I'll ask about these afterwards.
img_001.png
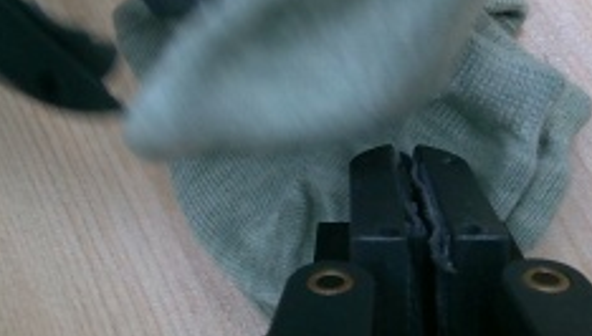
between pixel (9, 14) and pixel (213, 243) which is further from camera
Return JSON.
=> {"answer": "pixel (213, 243)"}
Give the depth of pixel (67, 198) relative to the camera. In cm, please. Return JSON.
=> {"answer_cm": 13.5}
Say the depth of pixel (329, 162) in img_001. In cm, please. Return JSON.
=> {"answer_cm": 10.1}
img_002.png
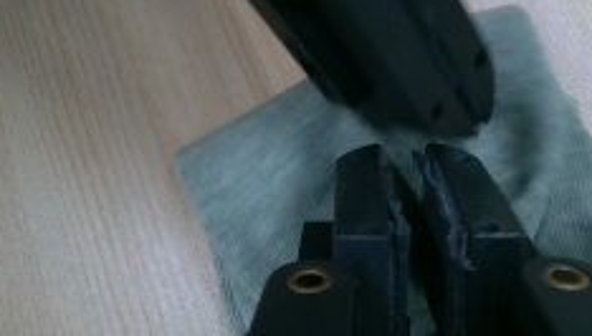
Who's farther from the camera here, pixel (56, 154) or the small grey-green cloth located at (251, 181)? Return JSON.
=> {"answer": "pixel (56, 154)"}
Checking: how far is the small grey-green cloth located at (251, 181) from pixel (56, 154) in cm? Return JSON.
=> {"answer_cm": 5.6}
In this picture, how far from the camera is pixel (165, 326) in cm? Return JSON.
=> {"answer_cm": 12.5}
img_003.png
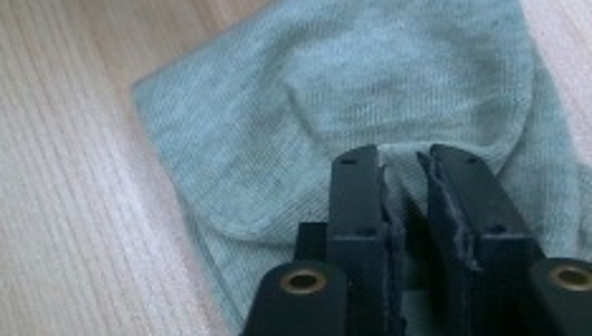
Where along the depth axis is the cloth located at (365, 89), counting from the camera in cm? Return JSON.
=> {"answer_cm": 9.5}
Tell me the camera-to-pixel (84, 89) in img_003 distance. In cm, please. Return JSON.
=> {"answer_cm": 14.0}
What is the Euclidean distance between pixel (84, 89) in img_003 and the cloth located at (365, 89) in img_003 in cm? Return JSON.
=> {"answer_cm": 7.8}
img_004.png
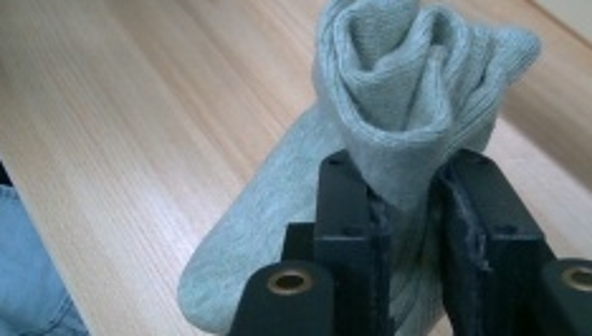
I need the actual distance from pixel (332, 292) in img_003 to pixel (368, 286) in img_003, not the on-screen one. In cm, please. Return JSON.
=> {"answer_cm": 0.7}
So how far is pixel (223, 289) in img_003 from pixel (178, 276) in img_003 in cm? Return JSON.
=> {"answer_cm": 1.4}
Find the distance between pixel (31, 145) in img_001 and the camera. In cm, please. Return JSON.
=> {"answer_cm": 14.1}
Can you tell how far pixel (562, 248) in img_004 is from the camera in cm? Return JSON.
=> {"answer_cm": 17.9}
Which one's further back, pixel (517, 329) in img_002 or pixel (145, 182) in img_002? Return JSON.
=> {"answer": "pixel (145, 182) in img_002"}
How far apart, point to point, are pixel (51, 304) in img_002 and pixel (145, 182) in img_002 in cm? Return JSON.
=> {"answer_cm": 3.4}
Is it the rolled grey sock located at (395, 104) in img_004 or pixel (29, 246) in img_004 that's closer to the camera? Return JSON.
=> {"answer": "rolled grey sock located at (395, 104) in img_004"}
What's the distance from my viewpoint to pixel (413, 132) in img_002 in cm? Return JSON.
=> {"answer_cm": 9.0}
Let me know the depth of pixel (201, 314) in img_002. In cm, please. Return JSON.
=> {"answer_cm": 12.4}
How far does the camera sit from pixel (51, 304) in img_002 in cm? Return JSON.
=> {"answer_cm": 13.3}
